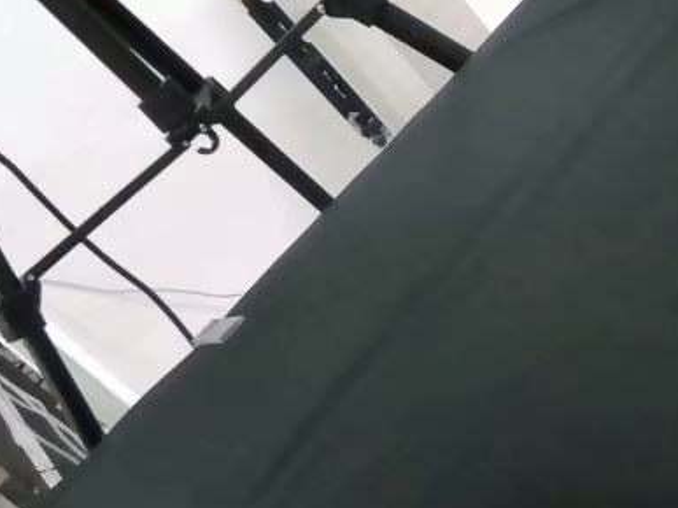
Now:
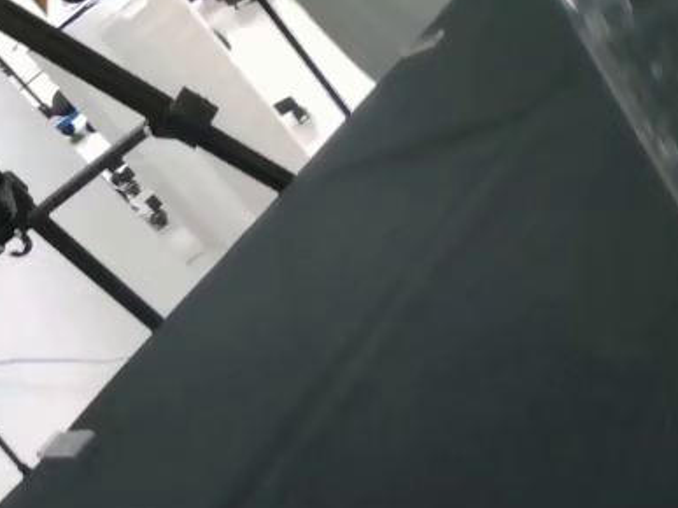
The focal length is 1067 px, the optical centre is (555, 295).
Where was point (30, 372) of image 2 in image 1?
hidden
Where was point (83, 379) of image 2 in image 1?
hidden
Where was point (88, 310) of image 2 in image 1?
hidden
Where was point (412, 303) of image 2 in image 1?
[566, 154]
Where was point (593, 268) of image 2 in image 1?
out of view
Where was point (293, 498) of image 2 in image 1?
[407, 371]
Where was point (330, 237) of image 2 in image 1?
[494, 103]
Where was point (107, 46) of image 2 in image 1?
out of view
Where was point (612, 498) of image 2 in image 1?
out of view
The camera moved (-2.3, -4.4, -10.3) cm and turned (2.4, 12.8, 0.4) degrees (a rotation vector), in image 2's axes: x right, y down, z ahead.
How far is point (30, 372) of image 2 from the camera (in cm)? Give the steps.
In image 1: hidden, so can't triangulate
Estimated depth ≈ 221.7 cm
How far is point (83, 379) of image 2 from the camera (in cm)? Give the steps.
In image 1: hidden, so can't triangulate
Estimated depth ≈ 229.2 cm
